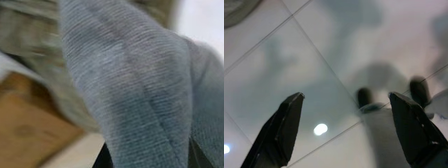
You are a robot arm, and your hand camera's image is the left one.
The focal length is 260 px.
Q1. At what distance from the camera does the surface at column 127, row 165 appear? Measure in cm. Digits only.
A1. 6.5

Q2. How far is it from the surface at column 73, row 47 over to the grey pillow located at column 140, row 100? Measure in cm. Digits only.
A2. 3.3

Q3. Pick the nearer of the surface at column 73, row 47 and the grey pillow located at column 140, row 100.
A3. grey pillow located at column 140, row 100

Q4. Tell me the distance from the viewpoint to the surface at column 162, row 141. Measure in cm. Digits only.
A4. 6.4

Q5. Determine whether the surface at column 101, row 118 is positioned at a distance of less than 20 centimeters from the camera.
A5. yes

